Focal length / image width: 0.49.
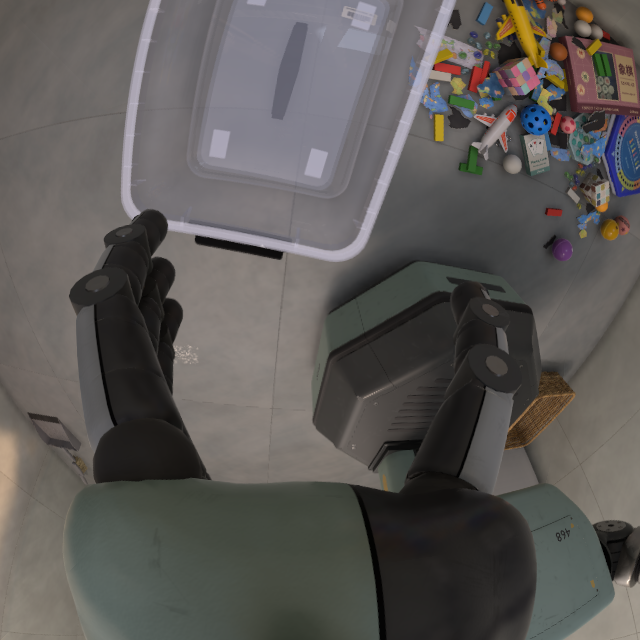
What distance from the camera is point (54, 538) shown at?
3.306 ft

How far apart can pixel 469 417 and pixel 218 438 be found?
1.13 metres

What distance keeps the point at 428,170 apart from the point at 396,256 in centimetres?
19.3

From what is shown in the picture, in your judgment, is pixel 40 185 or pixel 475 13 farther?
pixel 40 185

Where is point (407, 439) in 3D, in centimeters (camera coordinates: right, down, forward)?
(18.7, 25.6, 62.0)

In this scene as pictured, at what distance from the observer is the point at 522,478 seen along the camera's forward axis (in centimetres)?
106.9

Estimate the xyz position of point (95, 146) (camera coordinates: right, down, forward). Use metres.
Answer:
(-0.434, -0.336, 0.430)

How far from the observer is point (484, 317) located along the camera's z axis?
11.0cm

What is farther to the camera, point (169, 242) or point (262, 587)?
point (169, 242)

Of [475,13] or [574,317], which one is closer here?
[475,13]

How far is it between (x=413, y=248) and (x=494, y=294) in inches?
7.63

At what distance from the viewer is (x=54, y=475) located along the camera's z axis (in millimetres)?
1169

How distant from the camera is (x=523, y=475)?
1081mm

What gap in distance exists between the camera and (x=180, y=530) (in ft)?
0.09

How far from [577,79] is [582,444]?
1234 mm

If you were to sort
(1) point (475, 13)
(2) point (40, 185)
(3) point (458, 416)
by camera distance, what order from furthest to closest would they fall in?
(2) point (40, 185) → (1) point (475, 13) → (3) point (458, 416)

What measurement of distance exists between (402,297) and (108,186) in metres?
0.61

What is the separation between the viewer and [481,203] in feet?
1.84

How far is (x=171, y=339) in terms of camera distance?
130mm

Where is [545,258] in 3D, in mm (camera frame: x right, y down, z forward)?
(577, -157, 646)

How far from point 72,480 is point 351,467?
1727mm

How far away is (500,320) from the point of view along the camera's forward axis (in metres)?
0.11

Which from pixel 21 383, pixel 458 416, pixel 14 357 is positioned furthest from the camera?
pixel 21 383
